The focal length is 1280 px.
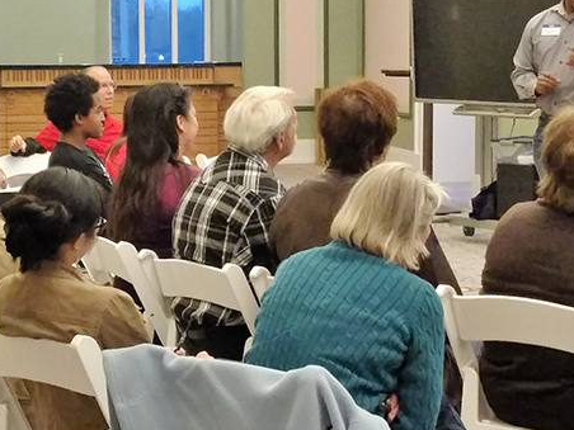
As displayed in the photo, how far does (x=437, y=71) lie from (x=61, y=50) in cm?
894

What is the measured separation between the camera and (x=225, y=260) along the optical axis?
3360mm

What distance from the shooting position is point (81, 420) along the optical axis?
99.9 inches

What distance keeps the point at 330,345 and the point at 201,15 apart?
1548cm

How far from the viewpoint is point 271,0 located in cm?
1283

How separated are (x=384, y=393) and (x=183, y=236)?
1.11 m

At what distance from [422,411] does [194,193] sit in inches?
44.9

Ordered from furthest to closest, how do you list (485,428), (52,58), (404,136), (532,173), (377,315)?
(52,58), (404,136), (532,173), (485,428), (377,315)

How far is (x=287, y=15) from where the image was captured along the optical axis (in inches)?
506

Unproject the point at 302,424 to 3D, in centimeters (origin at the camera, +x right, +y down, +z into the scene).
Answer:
(2, 33, 204)

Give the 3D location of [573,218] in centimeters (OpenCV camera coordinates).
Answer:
(63, 1, 289)

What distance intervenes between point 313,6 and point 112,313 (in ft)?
34.7

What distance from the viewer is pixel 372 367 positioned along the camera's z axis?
240cm

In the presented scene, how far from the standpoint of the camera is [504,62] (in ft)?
26.3

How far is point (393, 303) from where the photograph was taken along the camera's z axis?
93.8 inches

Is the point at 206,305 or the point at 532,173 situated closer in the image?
the point at 206,305

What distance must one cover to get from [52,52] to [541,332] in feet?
47.1

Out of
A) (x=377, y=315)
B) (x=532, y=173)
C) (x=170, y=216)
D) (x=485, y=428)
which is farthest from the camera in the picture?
(x=532, y=173)

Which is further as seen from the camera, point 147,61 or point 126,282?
point 147,61

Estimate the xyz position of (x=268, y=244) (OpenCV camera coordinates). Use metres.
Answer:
(-0.05, 0.07, 3.29)

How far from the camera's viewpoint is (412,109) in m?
11.2

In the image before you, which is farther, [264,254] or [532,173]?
[532,173]

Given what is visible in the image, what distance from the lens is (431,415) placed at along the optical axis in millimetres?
2464
